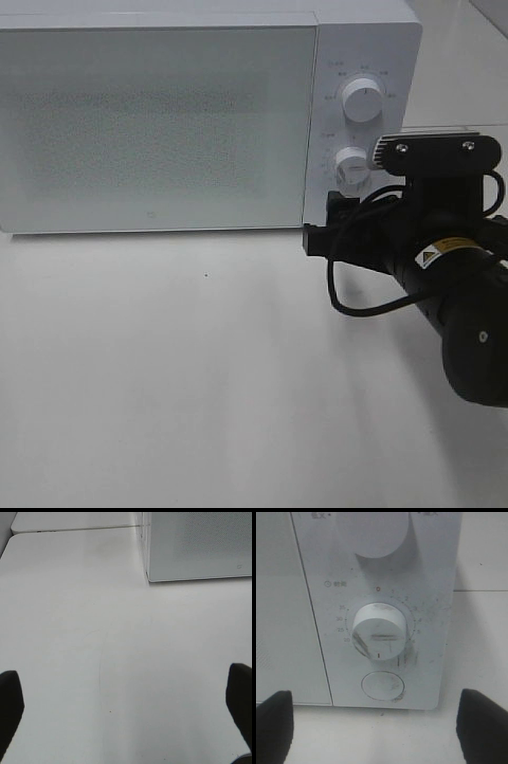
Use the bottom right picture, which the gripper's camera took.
- how should u move the fingers to reach the timer knob at 379,632 (side, height, depth)
- 4 millimetres to the right, 10 millimetres up, 68 millimetres forward
- My fingers vs the round button at 383,685: how far apart, left to right?
- 9 millimetres to the right
- Project the fingertip-to-round button at 383,685 vector onto the approach axis: how long is it?
- 102 millimetres
